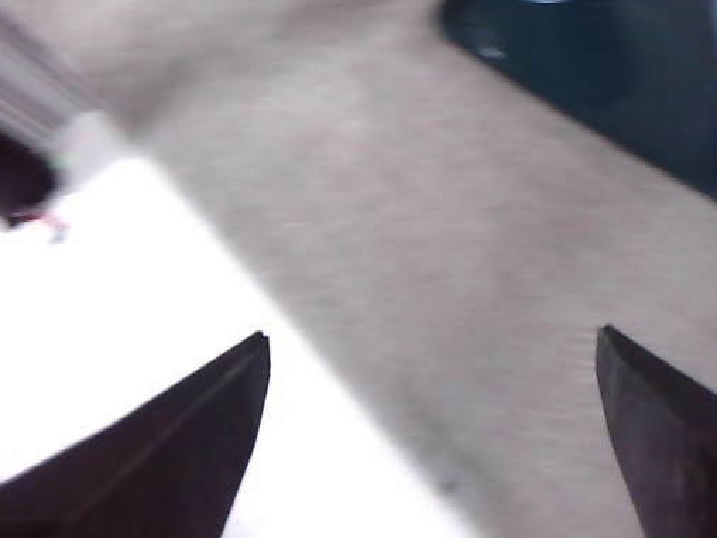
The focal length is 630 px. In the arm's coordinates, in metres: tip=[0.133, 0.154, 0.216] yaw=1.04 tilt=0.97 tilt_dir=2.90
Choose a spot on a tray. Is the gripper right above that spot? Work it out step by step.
Tray: at (631, 71)
Going straight down, the gripper lands at: (605, 481)
Gap right in the picture ~ 0.046 m
Gap up in the picture ~ 0.212 m
Picture right, in the arm's axes = (cos(yaw), sin(yaw)) = (cos(1.04), sin(1.04)) = (0.506, 0.862)
Picture up, in the arm's axes = (-sin(yaw), cos(yaw)) = (-0.862, 0.506)
Move = gap right * picture right + gap up * picture up = 0.046 * (0.506, 0.862) + 0.212 * (-0.862, 0.506) = (-0.159, 0.147) m
New position = tip + move = (0.133, 0.154) + (-0.159, 0.147) = (-0.026, 0.301) m
Length of the move = sqrt((-0.159)**2 + 0.147**2) = 0.217 m
Lined up (within 0.02 m)? 0.217 >= 0.02, so no
